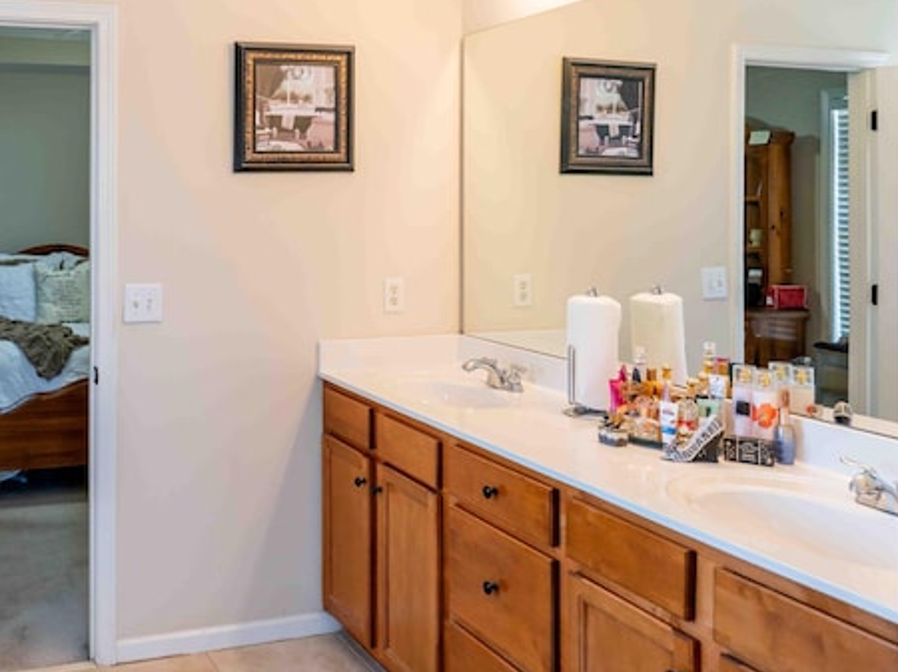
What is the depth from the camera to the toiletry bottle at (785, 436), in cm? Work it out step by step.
Edges: (786, 407), (786, 465)
Actual size across the line of sight ≈ 11.7 cm
Size in pixels = 465 - 407 = 58 px
Focal length ≈ 1010 px
Distance = focal length · actual size / size in pixels = 1010 · 11.7 / 58 = 203.7 cm
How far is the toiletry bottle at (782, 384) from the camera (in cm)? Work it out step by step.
Edges: (779, 361), (783, 406)
Actual size across the line of sight ≈ 9.7 cm
Size in pixels = √((783 - 779)² + (406 - 361)²) = 45 px
Distance = focal length · actual size / size in pixels = 1010 · 9.7 / 45 = 217.7 cm
